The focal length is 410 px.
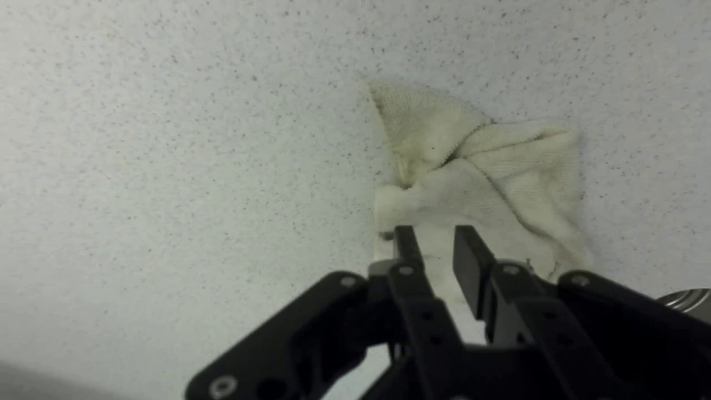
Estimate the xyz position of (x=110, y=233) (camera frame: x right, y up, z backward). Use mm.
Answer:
(-203, -27, -336)

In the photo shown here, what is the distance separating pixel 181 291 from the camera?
14.62 inches

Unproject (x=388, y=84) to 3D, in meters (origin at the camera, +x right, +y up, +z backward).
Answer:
(0.019, 0.071, -0.247)

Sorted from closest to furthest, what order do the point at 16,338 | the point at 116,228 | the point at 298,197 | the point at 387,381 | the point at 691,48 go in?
the point at 387,381
the point at 691,48
the point at 298,197
the point at 116,228
the point at 16,338

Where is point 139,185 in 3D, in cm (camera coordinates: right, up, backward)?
(-16.3, 1.2, -30.5)

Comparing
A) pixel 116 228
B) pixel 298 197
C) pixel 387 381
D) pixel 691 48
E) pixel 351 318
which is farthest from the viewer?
pixel 116 228

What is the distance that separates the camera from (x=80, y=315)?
40.4 centimetres

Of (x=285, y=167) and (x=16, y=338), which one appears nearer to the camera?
(x=285, y=167)

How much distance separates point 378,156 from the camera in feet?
0.907

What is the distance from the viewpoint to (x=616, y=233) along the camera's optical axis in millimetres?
301

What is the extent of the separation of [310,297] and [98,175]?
26.6 cm

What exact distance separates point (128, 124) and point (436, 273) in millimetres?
245

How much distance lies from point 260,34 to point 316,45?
3.3 centimetres

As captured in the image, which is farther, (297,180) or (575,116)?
(297,180)

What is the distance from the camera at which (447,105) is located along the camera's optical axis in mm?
248

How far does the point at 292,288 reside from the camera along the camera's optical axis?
356 millimetres

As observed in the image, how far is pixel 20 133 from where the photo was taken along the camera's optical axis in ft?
0.946

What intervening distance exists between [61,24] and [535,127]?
293 millimetres

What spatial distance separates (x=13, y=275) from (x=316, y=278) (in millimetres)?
284

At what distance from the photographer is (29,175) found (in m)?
0.309

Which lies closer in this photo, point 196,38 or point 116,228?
point 196,38

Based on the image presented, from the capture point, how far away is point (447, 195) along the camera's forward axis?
0.902 feet

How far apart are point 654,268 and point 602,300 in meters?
0.265
